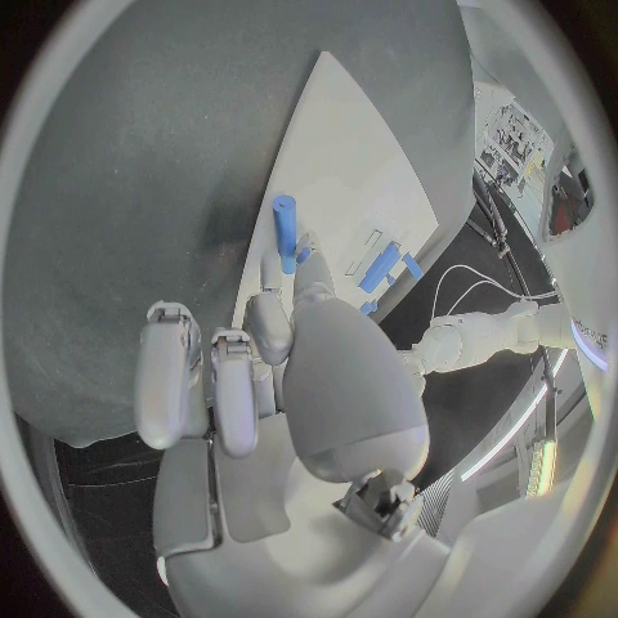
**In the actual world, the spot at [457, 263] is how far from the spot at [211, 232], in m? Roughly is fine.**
0.89 m.

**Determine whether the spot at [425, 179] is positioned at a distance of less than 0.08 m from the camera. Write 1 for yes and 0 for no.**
0

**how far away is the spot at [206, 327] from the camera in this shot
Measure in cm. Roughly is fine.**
15 cm.

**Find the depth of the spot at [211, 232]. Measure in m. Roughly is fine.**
0.09 m.

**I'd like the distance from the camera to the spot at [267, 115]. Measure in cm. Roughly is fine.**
6 cm.

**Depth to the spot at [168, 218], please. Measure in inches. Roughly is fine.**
3 in.

